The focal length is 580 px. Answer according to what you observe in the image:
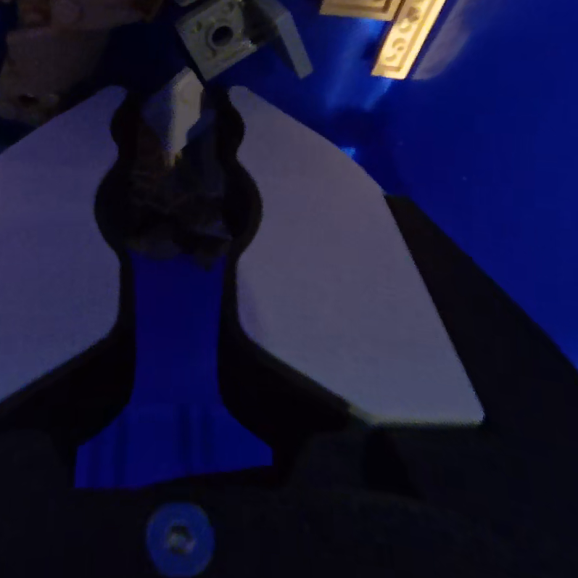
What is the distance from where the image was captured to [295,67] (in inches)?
4.38

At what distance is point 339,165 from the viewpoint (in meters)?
0.10

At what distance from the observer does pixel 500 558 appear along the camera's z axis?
0.199 ft

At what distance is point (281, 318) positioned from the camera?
0.08m

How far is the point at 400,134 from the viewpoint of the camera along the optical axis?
0.14 m
